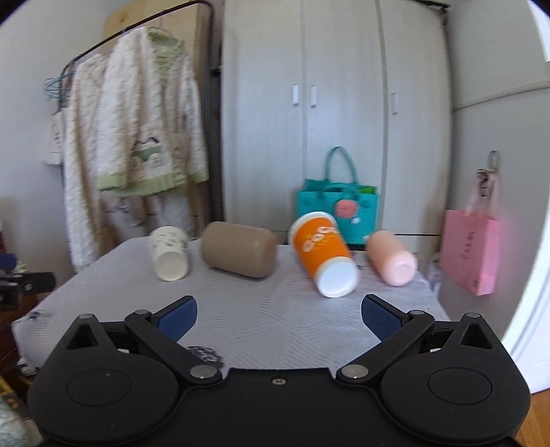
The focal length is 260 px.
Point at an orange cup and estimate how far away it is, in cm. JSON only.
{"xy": [325, 254], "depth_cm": 33.4}
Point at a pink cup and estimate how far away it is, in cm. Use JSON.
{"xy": [392, 258], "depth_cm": 34.6}
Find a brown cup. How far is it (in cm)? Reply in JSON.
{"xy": [239, 249], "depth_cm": 36.2}
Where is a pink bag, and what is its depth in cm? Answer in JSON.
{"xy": [471, 254], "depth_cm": 71.1}
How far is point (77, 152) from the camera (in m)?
0.699
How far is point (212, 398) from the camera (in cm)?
4.7
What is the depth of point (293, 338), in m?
0.260
